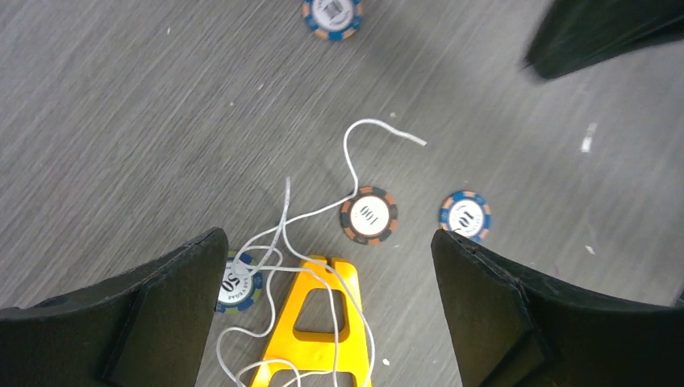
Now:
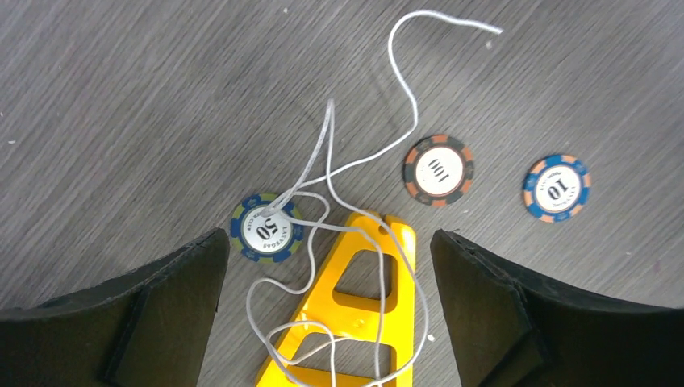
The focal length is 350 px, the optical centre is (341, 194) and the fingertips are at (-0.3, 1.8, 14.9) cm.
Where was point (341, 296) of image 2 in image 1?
[301, 333]
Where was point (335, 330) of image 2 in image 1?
[299, 365]
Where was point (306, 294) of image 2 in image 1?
[270, 335]
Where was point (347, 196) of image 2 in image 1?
[297, 245]
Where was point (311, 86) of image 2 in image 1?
[257, 160]
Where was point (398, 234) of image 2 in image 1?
[342, 272]
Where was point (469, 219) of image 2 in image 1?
[401, 252]
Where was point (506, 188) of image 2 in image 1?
[426, 222]
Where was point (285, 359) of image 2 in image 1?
out of view
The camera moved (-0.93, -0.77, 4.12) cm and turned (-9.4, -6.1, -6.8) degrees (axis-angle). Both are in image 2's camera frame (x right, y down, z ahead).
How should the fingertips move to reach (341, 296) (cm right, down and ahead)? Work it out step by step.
In image 1: (301, 333)
Lens distortion: small
Without the rotation = (301, 333) rotated by (9.4, 6.1, 6.8) degrees = (327, 266)
Disparity in y = 266 - 296 = -30 px
Pixels from centre = 266 - 194 = 72 px
Depth = (focal length * move down - pixels from centre * move ahead) / disparity = (350 * (-0.77) - 72 * 4.12) / (-30) = (-269.5 - 296.64) / (-30) = -566.14 / (-30) = 18.9 cm
Right of the camera = (x - centre x) * depth / focal length = (341 - 341) * 18.9 / 350 = 0.0 cm
Down from the camera = (y - centre y) * depth / focal length = (296 - 194) * 18.9 / 350 = 5.5 cm
Offset = (right, down, depth) - fingertips = (0.0, 5.5, 18.9) - (-0.3, 1.8, 14.9) = (0.3, 3.7, 4.0) cm
Between the fingers? no
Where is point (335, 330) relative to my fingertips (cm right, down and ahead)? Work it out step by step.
In image 1: (299, 365)
Lens distortion: small
Without the rotation = (299, 365) rotated by (9.4, 6.1, 6.8) degrees = (323, 294)
Disparity in y = 294 - 330 = -36 px
Pixels from centre = 294 - 194 = 100 px
Depth = (focal length * move down - pixels from centre * move ahead) / disparity = (350 * (-0.77) - 100 * 4.12) / (-36) = (-269.5 - 412) / (-36) = -681.5 / (-36) = 18.9 cm
Right of the camera = (x - centre x) * depth / focal length = (335 - 341) * 18.9 / 350 = -0.3 cm
Down from the camera = (y - centre y) * depth / focal length = (330 - 194) * 18.9 / 350 = 7.3 cm
Offset = (right, down, depth) - fingertips = (-0.3, 7.3, 18.9) - (-0.3, 1.8, 14.9) = (0.0, 5.5, 4.0) cm
Between the fingers? no
